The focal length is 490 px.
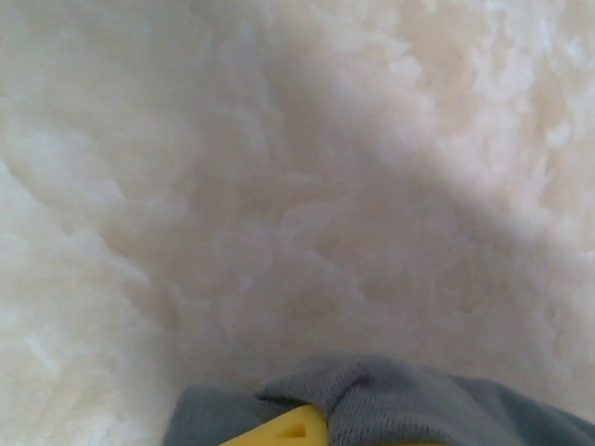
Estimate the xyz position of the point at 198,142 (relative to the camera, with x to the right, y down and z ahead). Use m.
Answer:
(-0.042, -0.034, 0.214)

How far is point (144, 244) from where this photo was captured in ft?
0.676

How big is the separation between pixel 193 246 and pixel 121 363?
0.057 meters

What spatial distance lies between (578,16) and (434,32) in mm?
129

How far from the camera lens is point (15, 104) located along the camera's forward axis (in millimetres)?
184

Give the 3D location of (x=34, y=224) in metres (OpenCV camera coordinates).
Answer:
(-0.098, 0.001, 0.188)

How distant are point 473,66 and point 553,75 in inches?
2.86

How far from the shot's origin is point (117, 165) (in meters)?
0.200

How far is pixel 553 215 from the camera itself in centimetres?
32.4

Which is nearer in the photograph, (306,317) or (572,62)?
(306,317)

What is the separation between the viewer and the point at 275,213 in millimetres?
231

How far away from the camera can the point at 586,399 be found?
0.361 m

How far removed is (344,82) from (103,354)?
0.165 m

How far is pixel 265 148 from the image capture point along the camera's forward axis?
0.228 metres

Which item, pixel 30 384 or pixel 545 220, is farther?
pixel 545 220

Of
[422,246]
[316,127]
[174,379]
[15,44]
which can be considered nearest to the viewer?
[15,44]

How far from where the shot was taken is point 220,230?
22.0 centimetres

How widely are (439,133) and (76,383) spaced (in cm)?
21.7

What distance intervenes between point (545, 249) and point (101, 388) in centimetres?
28.4

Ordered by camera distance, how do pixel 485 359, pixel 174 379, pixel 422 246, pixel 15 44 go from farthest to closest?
pixel 485 359
pixel 422 246
pixel 174 379
pixel 15 44

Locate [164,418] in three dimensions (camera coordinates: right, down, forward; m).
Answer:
(-0.059, 0.086, 0.214)

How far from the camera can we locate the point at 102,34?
0.195 meters
